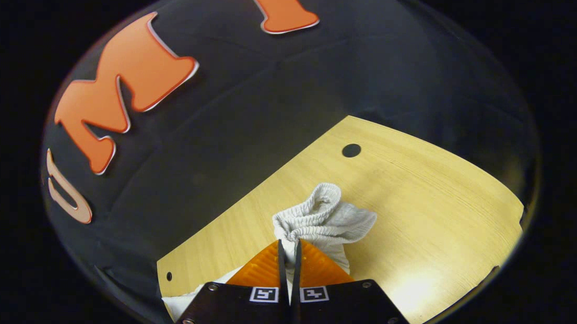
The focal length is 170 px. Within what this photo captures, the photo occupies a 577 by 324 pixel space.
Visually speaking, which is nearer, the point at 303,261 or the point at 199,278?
the point at 303,261

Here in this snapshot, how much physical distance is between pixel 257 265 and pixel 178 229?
52.3cm

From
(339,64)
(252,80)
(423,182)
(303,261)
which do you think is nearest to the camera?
(303,261)

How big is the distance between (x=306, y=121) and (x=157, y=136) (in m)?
0.417

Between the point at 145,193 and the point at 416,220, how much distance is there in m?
0.652

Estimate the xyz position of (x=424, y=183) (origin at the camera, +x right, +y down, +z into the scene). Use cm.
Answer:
(29.5, 4.9, 27.1)

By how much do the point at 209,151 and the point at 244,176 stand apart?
0.142 m

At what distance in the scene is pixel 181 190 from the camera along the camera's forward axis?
1.290 ft

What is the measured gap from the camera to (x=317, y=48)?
1.194 feet

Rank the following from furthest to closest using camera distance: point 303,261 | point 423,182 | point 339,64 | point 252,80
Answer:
point 339,64, point 252,80, point 423,182, point 303,261

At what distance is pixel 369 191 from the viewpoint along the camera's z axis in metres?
0.331

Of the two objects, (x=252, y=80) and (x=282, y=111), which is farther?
(x=282, y=111)

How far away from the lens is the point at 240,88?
343 millimetres

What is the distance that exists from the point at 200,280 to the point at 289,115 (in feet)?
2.005

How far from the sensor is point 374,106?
564 millimetres

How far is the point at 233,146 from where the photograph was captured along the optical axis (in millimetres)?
417

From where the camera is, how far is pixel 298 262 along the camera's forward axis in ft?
0.313

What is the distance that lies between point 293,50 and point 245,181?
1.460 ft

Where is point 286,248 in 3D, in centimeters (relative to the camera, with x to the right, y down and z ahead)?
(-0.1, 8.1, 12.1)

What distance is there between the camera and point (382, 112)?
1.862 feet

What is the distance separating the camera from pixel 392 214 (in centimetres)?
26.5

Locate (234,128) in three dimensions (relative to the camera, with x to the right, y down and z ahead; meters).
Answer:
(-0.134, -0.097, 0.392)

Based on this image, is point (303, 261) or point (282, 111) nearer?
point (303, 261)
